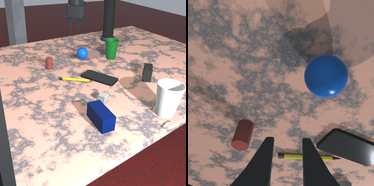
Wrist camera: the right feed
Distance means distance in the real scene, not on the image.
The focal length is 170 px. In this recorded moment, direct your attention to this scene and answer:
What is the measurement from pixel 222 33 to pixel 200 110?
0.17m

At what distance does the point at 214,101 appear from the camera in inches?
12.40

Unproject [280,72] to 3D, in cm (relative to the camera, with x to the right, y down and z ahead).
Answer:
(-0.1, -3.1, 26.4)

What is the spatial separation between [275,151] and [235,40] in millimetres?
271

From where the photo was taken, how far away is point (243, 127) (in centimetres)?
32.3

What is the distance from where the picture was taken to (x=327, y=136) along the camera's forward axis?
1.125 ft

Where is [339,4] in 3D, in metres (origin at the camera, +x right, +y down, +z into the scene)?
(0.068, -0.102, 0.198)

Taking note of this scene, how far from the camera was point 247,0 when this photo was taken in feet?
0.67

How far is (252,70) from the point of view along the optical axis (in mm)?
266

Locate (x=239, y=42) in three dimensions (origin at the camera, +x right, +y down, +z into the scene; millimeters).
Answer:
(-56, -69, 239)

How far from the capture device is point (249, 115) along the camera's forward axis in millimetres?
332

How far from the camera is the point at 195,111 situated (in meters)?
0.34

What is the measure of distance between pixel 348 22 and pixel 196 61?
8.70 inches

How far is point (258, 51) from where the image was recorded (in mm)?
245

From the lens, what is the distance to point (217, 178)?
1.701ft
